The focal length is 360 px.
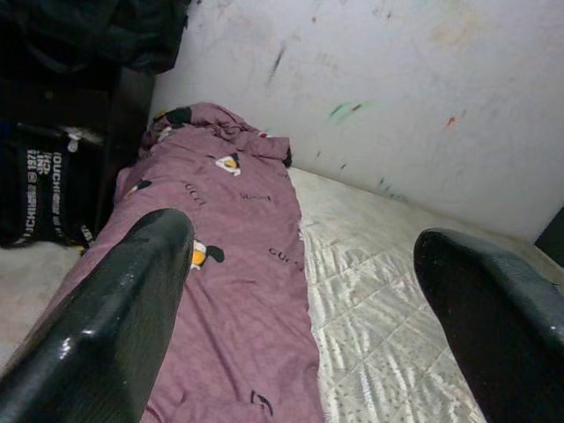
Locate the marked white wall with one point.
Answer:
(397, 79)

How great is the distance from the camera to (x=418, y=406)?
23.44 inches

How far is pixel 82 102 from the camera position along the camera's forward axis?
93.1 cm

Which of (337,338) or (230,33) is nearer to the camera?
(337,338)

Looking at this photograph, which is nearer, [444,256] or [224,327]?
[444,256]

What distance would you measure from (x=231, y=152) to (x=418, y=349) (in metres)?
0.774

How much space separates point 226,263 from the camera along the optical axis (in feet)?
2.326

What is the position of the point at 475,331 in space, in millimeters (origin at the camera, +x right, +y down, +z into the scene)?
(40, 26, 74)

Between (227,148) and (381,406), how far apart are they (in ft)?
2.849

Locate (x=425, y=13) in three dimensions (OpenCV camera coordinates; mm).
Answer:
(480, -670, 1216)

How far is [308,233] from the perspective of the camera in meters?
0.989

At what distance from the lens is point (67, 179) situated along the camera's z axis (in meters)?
1.042

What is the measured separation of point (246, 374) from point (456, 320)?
1.580 feet

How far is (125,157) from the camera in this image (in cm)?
116.4

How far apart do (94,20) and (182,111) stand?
0.443 meters

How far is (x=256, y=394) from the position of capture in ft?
1.562

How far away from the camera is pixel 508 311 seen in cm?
6.4

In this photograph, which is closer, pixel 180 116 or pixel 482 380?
pixel 482 380
